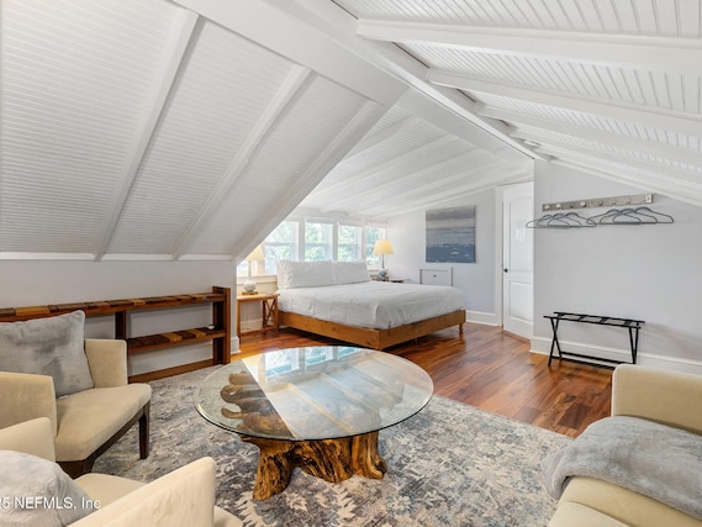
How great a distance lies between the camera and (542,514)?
1562mm

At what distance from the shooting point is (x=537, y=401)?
9.11 ft

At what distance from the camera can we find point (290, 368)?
2.42 m

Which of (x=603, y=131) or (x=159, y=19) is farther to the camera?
(x=603, y=131)

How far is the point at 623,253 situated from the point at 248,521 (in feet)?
13.1

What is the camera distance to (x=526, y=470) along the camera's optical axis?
1.88 meters

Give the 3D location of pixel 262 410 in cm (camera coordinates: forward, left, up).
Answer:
(176, 44, -74)

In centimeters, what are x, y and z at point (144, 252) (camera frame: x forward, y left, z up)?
(331, 193, 10)

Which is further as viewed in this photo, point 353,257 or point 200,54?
point 353,257

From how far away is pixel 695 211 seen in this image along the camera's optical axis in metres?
3.11

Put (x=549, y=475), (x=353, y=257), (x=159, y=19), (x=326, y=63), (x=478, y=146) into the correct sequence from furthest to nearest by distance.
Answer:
(x=353, y=257)
(x=478, y=146)
(x=326, y=63)
(x=159, y=19)
(x=549, y=475)

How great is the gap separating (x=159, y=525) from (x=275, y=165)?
252cm

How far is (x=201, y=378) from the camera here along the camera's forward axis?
3.33 meters

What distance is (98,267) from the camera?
3.12m

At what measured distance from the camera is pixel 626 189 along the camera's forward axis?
11.4 feet

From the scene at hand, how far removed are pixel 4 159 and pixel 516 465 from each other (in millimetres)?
3400

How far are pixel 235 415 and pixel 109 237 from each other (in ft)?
6.85

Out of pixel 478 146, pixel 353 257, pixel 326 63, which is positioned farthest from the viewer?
pixel 353 257

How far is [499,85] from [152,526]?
2.33m

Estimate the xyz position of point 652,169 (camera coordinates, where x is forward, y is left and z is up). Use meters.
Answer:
(2.53, -2.24, 0.70)

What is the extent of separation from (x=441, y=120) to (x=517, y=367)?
2594 mm

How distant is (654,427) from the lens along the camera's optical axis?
1.37m

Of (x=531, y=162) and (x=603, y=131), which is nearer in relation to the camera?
(x=603, y=131)
